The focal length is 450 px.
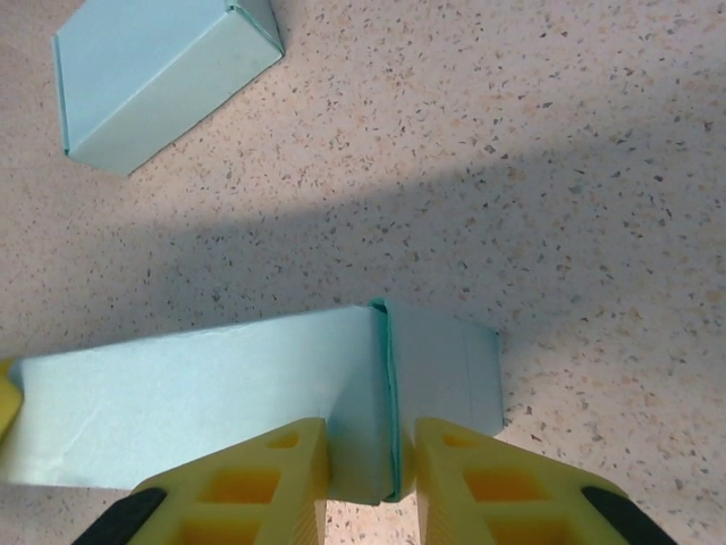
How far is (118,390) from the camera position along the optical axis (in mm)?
129

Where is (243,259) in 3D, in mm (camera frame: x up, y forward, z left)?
(10, 250, 68)

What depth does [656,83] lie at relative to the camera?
166mm

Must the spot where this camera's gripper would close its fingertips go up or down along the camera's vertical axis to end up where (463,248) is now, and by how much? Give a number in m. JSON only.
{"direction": "up", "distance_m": 0.047}

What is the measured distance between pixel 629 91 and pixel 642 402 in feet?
0.382

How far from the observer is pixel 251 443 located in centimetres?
7.8

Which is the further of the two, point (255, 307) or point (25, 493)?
point (25, 493)

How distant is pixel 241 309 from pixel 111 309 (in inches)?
4.62

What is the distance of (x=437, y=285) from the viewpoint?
19.4 centimetres

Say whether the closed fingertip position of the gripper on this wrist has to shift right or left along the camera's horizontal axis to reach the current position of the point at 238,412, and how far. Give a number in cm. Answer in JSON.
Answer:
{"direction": "left", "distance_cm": 3.2}

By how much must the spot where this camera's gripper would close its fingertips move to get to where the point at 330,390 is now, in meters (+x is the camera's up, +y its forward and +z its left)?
(0.011, 0.002, 0.009)

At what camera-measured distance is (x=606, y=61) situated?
0.175 metres

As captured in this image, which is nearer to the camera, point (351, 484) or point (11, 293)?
point (351, 484)

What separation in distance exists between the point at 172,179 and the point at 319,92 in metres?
0.117

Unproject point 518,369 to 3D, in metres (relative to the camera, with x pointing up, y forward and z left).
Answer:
(-0.036, 0.174, -0.060)

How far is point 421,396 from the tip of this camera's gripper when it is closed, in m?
0.018

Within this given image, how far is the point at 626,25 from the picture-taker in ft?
0.569

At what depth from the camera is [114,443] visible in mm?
126

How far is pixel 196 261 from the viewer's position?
26.7 centimetres

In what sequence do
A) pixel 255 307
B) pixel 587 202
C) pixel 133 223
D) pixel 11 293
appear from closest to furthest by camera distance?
1. pixel 587 202
2. pixel 255 307
3. pixel 133 223
4. pixel 11 293

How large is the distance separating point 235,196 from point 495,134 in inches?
5.89

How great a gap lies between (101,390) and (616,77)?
0.702 ft

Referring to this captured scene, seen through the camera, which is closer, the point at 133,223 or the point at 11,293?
the point at 133,223

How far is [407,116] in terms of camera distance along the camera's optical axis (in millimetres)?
214

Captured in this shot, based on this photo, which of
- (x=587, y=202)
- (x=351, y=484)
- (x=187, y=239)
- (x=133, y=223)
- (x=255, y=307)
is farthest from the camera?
(x=133, y=223)

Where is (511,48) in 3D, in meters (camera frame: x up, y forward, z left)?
(0.101, 0.194, -0.065)

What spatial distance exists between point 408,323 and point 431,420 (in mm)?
25
